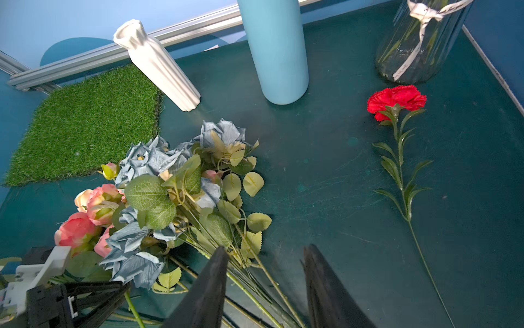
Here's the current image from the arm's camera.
- Tearing strips off a print of this image starting at its bottom, which of the peach rosebud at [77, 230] or the vase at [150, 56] is torn away first?
- the peach rosebud
- To reach the vase from the image centre, should the gripper move towards or away from the image's left edge?
- towards
- Suppose the photo is turned upside down. Does the peach rosebud end up nearer the bottom than the red carnation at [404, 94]?
- no
- Which of the peach rosebud or the red carnation would a right-to-left scan of the image pass over first?
- the red carnation
- Between saying the peach rosebud is on the photo's right and saying it is on the photo's left, which is the mistake, the second or the first?
- the first
- Which direction, left or right, should a viewer glance to move from the red carnation over to the vase in this picture?
- left
